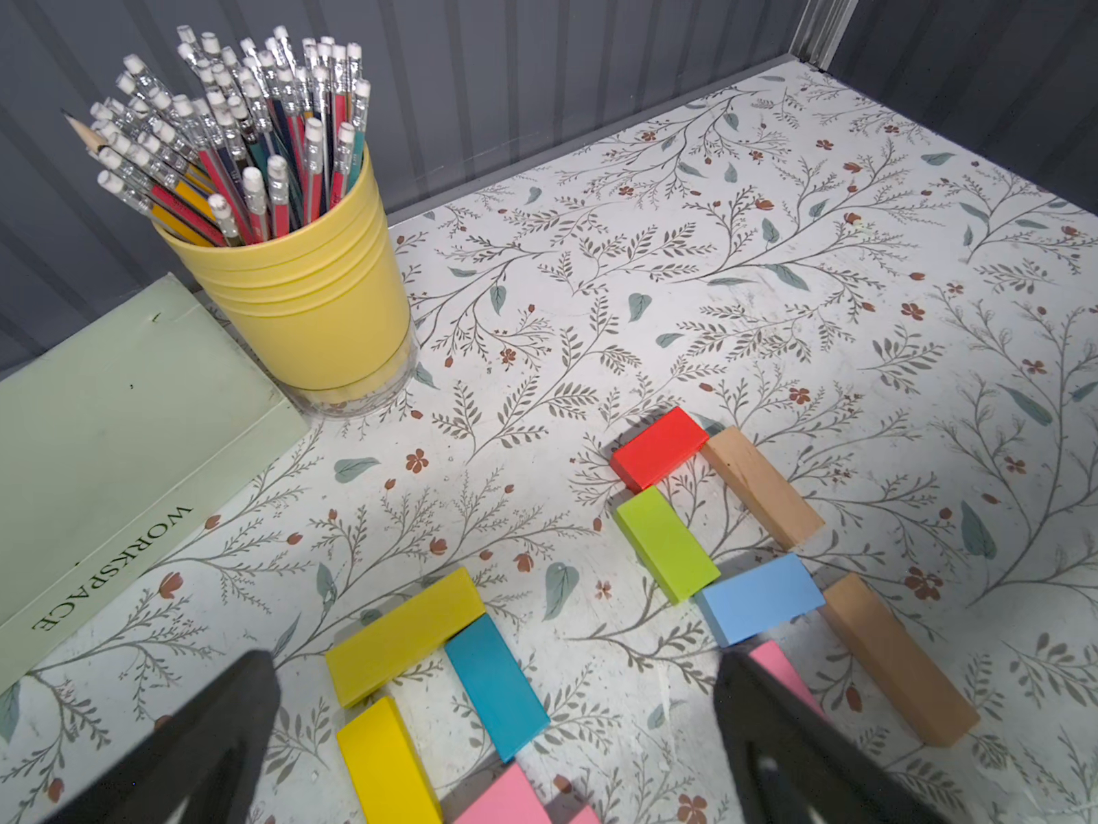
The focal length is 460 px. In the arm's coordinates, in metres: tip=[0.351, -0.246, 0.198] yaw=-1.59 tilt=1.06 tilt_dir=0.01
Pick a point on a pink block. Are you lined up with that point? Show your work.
Pink block: at (504, 799)
Spot straight below the gripper: (511, 713)
Offset right in the image: about -0.003 m
Offset up in the image: about -0.032 m
Image right, in the arm's axes = (cos(yaw), sin(yaw)) = (cos(-1.59), sin(-1.59)) = (-0.019, -1.000)
Image up, in the arm's axes = (-sin(yaw), cos(yaw)) = (1.000, -0.019)
Move = offset right * image right + offset up * image up = -0.003 * (-0.019, -1.000) + (-0.032) * (1.000, -0.019) = (-0.032, 0.004) m
Goal = tip + move = (0.351, -0.246) + (-0.032, 0.004) = (0.319, -0.242) m
Length of the move = sqrt((-0.032)^2 + 0.004^2) = 0.032 m
Lined up (within 0.02 m)? 0.032 >= 0.02, so no
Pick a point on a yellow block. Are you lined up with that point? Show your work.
Yellow block: at (418, 627)
Spot straight below the gripper: (511, 713)
Offset right in the image: about -0.051 m
Offset up in the image: about 0.039 m
Image right, in the arm's axes = (cos(yaw), sin(yaw)) = (cos(-1.59), sin(-1.59)) = (-0.019, -1.000)
Image up, in the arm's axes = (-sin(yaw), cos(yaw)) = (1.000, -0.019)
Move = offset right * image right + offset up * image up = -0.051 * (-0.019, -1.000) + 0.039 * (1.000, -0.019) = (0.040, 0.050) m
Goal = tip + move = (0.351, -0.246) + (0.040, 0.050) = (0.391, -0.196) m
Length of the move = sqrt(0.040^2 + 0.050^2) = 0.064 m
Lined up (within 0.02 m)? 0.064 >= 0.02, so no
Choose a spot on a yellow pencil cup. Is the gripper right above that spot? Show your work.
Yellow pencil cup: at (308, 293)
Spot straight below the gripper: (511, 713)
Offset right in the image: about -0.099 m
Offset up in the image: about 0.173 m
Image right, in the arm's axes = (cos(yaw), sin(yaw)) = (cos(-1.59), sin(-1.59)) = (-0.019, -1.000)
Image up, in the arm's axes = (-sin(yaw), cos(yaw)) = (1.000, -0.019)
Move = offset right * image right + offset up * image up = -0.099 * (-0.019, -1.000) + 0.173 * (1.000, -0.019) = (0.175, 0.096) m
Goal = tip + move = (0.351, -0.246) + (0.175, 0.096) = (0.526, -0.150) m
Length of the move = sqrt(0.175^2 + 0.096^2) = 0.200 m
Lined up (within 0.02 m)? 0.200 >= 0.02, so no
